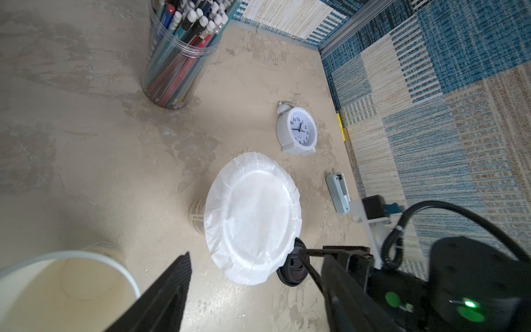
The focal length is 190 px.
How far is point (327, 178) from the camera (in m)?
0.510
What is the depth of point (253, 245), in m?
0.174
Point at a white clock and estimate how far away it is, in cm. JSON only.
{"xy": [296, 123], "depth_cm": 46.4}
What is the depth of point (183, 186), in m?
0.312
